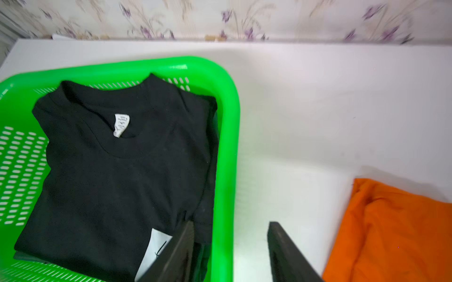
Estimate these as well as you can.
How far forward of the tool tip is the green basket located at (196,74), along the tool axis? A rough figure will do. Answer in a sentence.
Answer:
Moving straight along its axis, the tool tip reaches the level of the green basket located at (196,74) after 5 in.
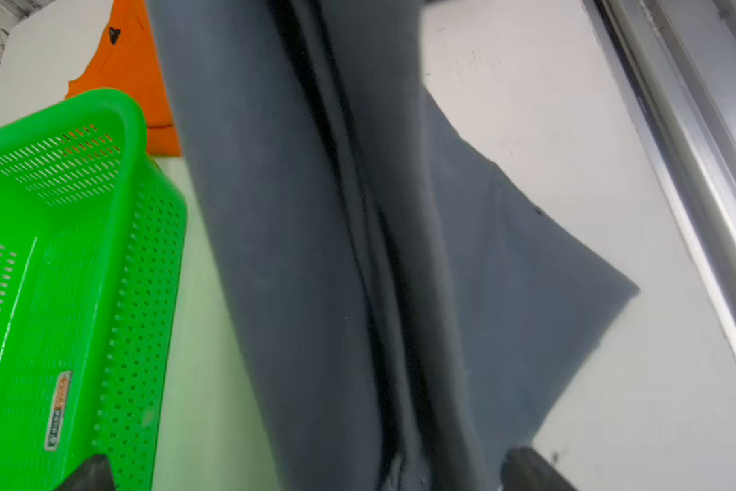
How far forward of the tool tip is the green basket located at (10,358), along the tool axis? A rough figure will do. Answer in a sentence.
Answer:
Moving straight along its axis, the tool tip reaches the level of the green basket located at (10,358) after 10 in.
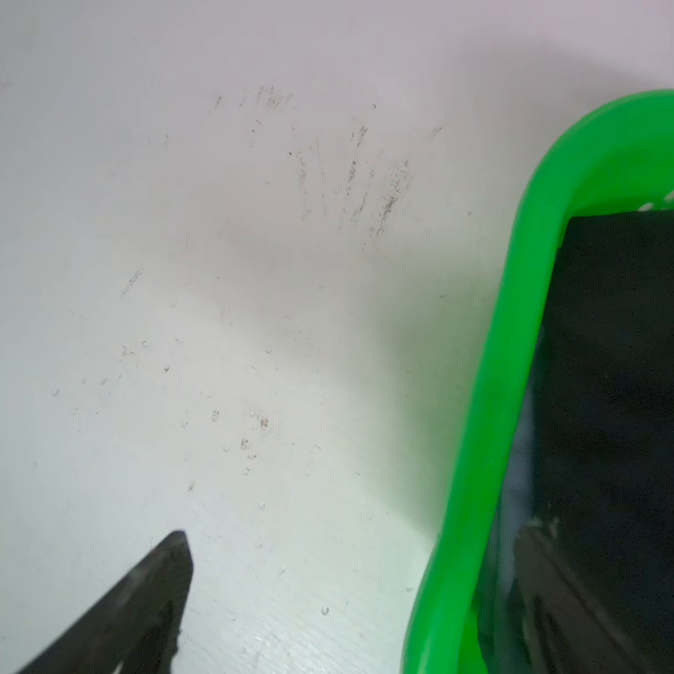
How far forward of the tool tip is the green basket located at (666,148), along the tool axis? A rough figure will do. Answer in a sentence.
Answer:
Moving straight along its axis, the tool tip reaches the level of the green basket located at (666,148) after 4 in.
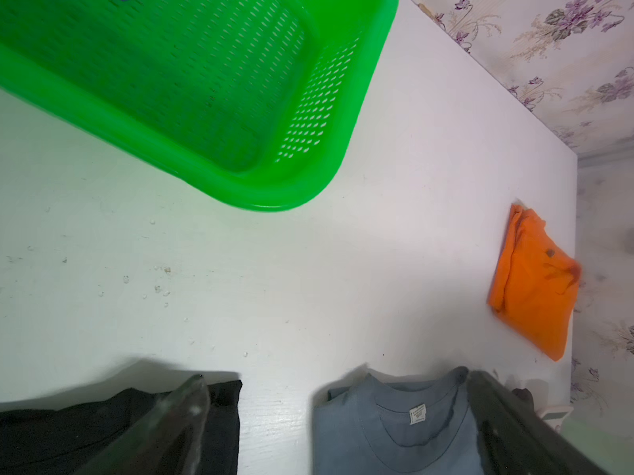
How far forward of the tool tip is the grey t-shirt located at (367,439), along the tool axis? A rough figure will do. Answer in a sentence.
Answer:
Moving straight along its axis, the tool tip reaches the level of the grey t-shirt located at (367,439) after 4 in.
